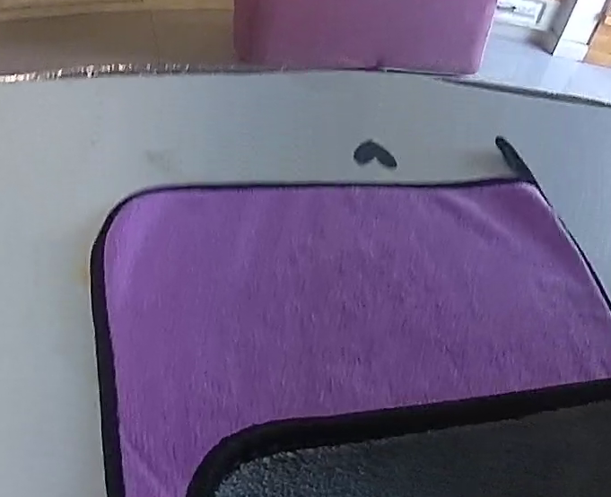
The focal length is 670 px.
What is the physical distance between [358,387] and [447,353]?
2.09 inches

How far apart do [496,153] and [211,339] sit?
25.9cm

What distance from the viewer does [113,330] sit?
0.952 ft

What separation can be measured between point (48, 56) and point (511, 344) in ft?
5.359

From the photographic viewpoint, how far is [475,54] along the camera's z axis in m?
1.937

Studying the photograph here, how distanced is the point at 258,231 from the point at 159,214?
52 mm

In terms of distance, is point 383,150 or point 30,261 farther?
point 383,150

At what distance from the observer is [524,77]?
2.108m

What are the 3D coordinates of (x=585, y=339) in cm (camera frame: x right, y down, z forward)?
(15.8, 4.4, 35.1)

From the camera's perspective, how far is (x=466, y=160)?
1.441ft

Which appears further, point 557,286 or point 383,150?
point 383,150

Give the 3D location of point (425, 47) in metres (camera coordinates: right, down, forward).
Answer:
(0.357, -0.588, 1.865)

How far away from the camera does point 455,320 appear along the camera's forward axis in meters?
0.337

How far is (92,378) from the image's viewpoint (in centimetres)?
27.7

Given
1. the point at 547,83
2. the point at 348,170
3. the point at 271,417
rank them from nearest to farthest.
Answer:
1. the point at 271,417
2. the point at 348,170
3. the point at 547,83

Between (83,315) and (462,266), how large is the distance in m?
0.201

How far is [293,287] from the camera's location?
32.8 cm

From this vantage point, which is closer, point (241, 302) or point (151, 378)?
point (151, 378)

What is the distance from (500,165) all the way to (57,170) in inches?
11.15

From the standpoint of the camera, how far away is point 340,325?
0.319m

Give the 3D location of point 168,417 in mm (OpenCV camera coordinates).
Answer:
(-57, 70, 267)

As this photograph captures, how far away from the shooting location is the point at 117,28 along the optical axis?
1784mm

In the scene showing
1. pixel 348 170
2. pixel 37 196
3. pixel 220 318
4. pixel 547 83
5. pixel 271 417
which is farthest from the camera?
pixel 547 83
